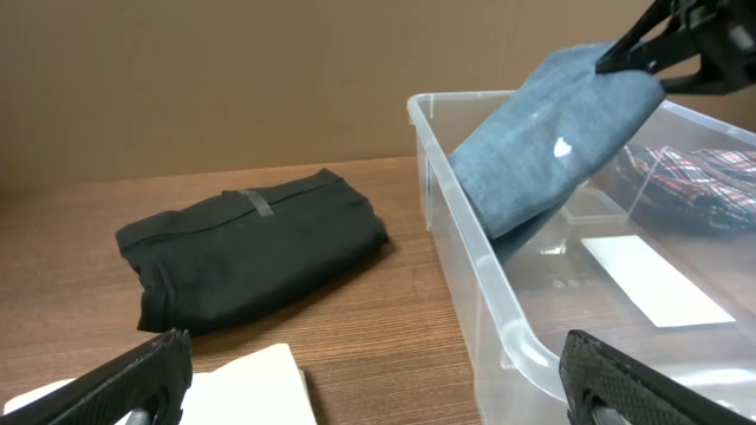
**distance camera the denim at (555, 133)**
29.3 centimetres.

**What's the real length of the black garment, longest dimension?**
22.4 centimetres.

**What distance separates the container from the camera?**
35.1 centimetres.

